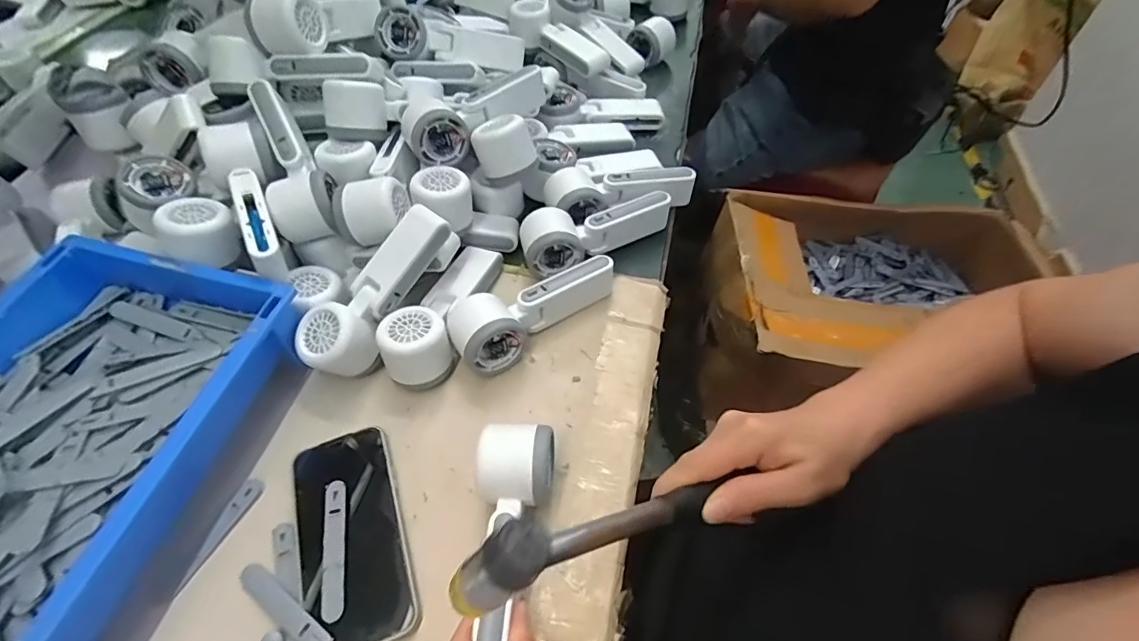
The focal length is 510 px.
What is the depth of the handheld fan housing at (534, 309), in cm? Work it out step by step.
Edges: (447, 333), (613, 282)
Real span ≈ 16.2 cm
Span in pixels = √((613 - 447)² + (333 - 282)²) = 174 px
Depth = focal length × real span / span in pixels = 510 × 16.2 / 174 = 47.5 cm
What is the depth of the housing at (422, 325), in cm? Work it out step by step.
Edges: (472, 247), (402, 386)
Real span ≈ 14.8 cm
Span in pixels = √((472 - 402)² + (386 - 247)²) = 156 px
Depth = focal length × real span / span in pixels = 510 × 14.8 / 156 = 48.4 cm
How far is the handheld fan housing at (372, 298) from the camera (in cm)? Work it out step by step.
Edges: (417, 205), (322, 372)
Real span ≈ 17.4 cm
Span in pixels = √((417 - 322)² + (372 - 205)²) = 192 px
Depth = focal length × real span / span in pixels = 510 × 17.4 / 192 = 46.2 cm
